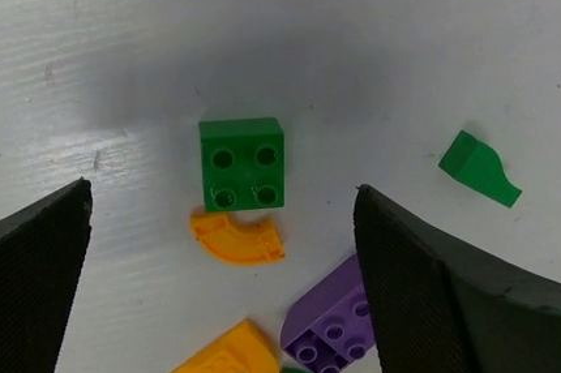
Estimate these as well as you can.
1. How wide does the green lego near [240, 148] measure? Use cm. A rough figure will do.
3 cm
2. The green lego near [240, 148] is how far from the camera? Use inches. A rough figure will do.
8 in
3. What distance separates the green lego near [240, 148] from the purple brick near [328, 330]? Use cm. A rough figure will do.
9 cm
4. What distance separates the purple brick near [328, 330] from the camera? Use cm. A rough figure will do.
22 cm
